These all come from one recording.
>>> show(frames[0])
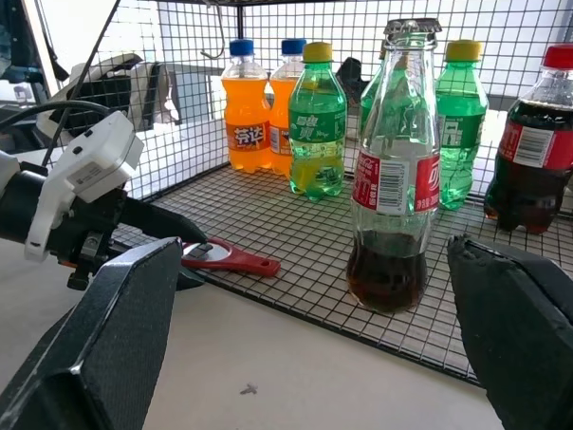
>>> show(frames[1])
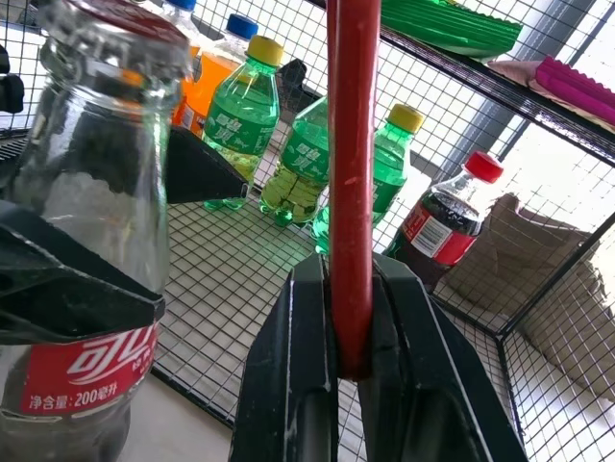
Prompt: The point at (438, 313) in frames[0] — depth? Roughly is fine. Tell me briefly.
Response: 261 millimeters, roughly.

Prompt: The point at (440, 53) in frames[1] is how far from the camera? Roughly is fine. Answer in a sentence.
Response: It's roughly 186 millimeters from the lens.

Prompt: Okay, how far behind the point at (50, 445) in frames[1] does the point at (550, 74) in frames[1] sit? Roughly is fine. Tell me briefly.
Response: Just about 35 millimeters.

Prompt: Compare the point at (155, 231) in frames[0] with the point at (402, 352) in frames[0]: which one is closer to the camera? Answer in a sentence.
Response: The point at (402, 352) in frames[0] sits closer.

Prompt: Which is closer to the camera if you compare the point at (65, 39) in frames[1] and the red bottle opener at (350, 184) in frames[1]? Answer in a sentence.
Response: The closer one is the red bottle opener at (350, 184) in frames[1].

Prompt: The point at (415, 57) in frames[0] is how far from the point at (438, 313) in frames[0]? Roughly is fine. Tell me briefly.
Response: Somewhere around 168 millimeters.

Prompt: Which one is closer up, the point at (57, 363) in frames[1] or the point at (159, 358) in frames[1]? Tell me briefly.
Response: Closer: the point at (57, 363) in frames[1]

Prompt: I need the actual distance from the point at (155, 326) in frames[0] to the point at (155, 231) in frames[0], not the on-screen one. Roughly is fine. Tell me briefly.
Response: ~225 millimeters

